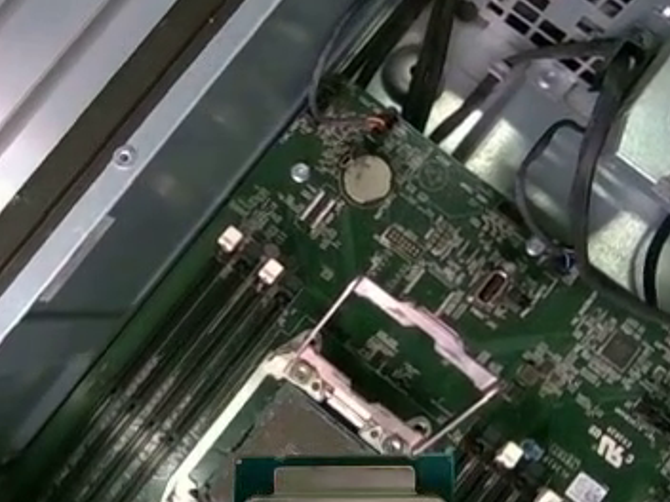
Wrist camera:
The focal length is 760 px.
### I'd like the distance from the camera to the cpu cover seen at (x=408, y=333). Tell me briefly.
I'd say 31.0 cm.

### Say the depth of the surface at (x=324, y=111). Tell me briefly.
Around 31.6 cm.

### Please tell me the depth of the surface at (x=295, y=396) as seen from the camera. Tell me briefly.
Maybe 30.3 cm.

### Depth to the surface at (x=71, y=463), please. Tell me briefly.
I'd estimate 30.2 cm.

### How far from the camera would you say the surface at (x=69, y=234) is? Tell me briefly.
I'd say 16.2 cm.

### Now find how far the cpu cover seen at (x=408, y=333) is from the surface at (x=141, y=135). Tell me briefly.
Around 17.3 cm.

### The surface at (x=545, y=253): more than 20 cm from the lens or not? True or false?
True

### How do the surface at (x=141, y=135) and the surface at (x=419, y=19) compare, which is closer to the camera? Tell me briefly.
The surface at (x=141, y=135) is closer to the camera.

